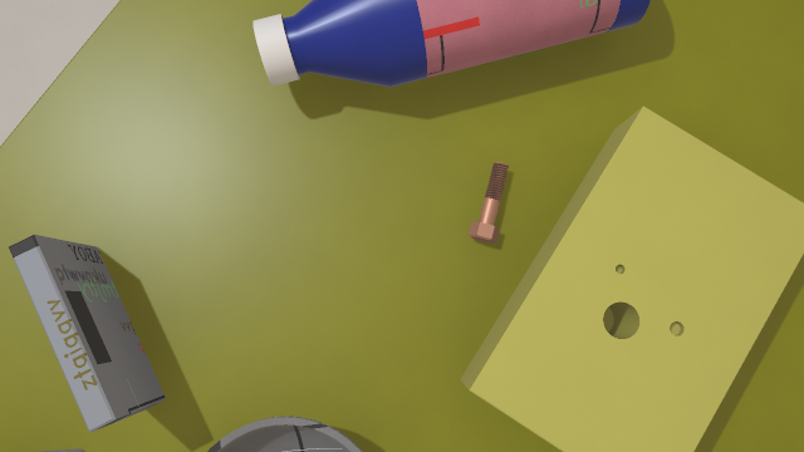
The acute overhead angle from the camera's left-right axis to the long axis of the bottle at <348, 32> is 15 deg.
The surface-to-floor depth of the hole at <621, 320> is 3 centimeters.
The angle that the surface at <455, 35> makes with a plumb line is 40 deg.
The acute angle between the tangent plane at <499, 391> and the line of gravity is 90 deg.
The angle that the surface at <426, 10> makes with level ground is 24 deg.
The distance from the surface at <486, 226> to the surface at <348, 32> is 11 centimeters.
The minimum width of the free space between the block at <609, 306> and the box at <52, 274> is 14 centimeters.
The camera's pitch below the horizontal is 82 deg.
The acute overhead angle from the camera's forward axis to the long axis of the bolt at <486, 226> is 11 deg.
